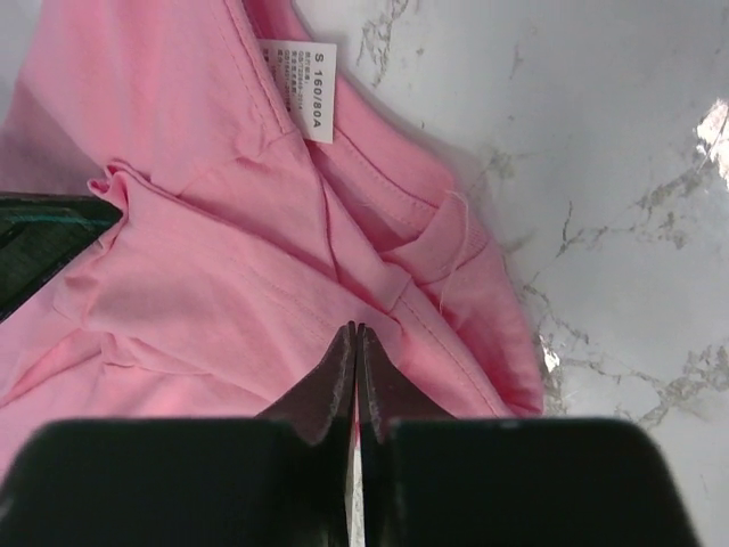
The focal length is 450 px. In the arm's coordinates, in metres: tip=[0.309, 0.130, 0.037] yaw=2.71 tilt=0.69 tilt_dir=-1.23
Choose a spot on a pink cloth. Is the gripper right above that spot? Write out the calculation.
Pink cloth: pixel (259, 238)
Where the gripper would land: (367, 327)
Gap right in the picture: about -0.048 m
Gap up in the picture: about 0.024 m
Picture right, in the arm's axes = (cos(yaw), sin(yaw)) = (cos(2.71), sin(2.71)) = (-0.908, 0.418)
Picture up, in the arm's axes = (-sin(yaw), cos(yaw)) = (-0.418, -0.908)
Move = gap right * picture right + gap up * picture up = -0.048 * (-0.908, 0.418) + 0.024 * (-0.418, -0.908) = (0.034, -0.042) m
Target = tip + move = (0.309, 0.130) + (0.034, -0.042) = (0.343, 0.088) m
Distance to move = sqrt(0.034^2 + (-0.042)^2) = 0.054 m
Lined up (within 0.02 m)? 0.054 >= 0.02, so no
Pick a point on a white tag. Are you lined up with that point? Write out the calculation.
White tag: pixel (302, 67)
Where the gripper would land: (367, 327)
Gap right in the picture: about -0.032 m
Gap up in the picture: about 0.083 m
Picture right, in the arm's axes = (cos(yaw), sin(yaw)) = (cos(2.71), sin(2.71)) = (-0.908, 0.418)
Picture up, in the arm's axes = (-sin(yaw), cos(yaw)) = (-0.418, -0.908)
Move = gap right * picture right + gap up * picture up = -0.032 * (-0.908, 0.418) + 0.083 * (-0.418, -0.908) = (-0.006, -0.089) m
Target = tip + move = (0.309, 0.130) + (-0.006, -0.089) = (0.303, 0.041) m
Distance to move = sqrt((-0.006)^2 + (-0.089)^2) = 0.089 m
Lined up (within 0.02 m)? 0.089 >= 0.02, so no
